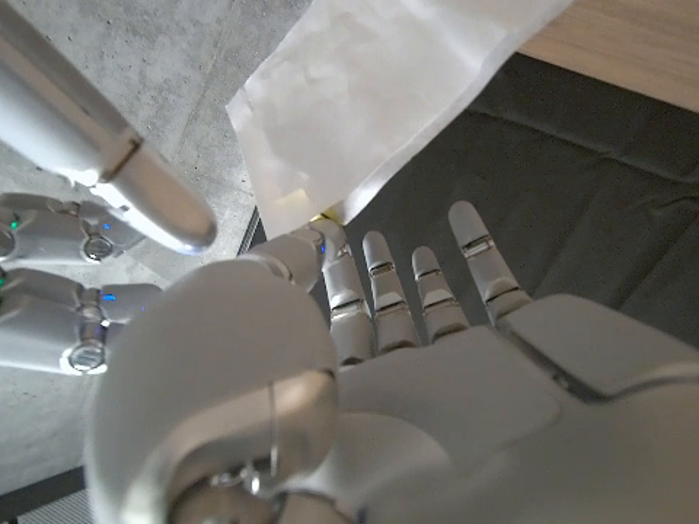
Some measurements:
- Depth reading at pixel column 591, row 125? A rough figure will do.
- about 47 centimetres
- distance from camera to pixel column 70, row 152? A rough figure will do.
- about 8 centimetres
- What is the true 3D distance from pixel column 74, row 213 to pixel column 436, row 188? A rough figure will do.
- about 55 centimetres
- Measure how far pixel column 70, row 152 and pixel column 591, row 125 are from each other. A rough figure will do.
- about 59 centimetres
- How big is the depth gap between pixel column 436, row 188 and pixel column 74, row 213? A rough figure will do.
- about 46 centimetres
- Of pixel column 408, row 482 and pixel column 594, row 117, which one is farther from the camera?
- pixel column 594, row 117
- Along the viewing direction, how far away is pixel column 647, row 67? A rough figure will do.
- about 39 centimetres
